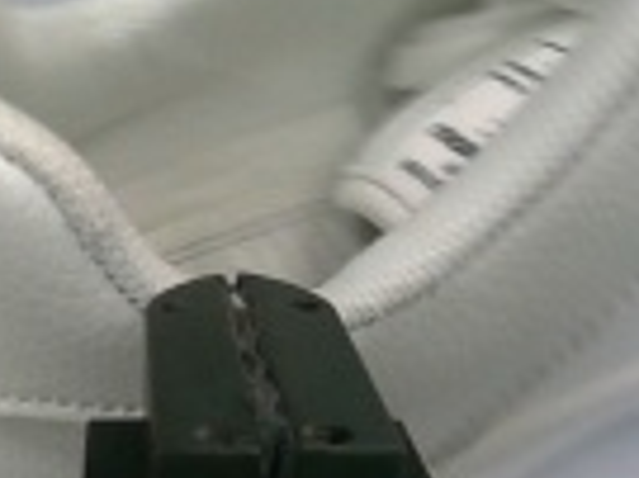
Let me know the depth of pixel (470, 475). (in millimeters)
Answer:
182 millimeters
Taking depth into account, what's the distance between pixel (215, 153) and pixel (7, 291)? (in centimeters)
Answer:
9.5 centimeters
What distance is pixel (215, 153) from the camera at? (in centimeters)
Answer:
21.7 centimeters
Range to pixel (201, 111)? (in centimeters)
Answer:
21.4 centimeters
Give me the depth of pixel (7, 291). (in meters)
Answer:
0.127 meters
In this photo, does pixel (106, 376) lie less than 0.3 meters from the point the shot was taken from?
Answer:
yes
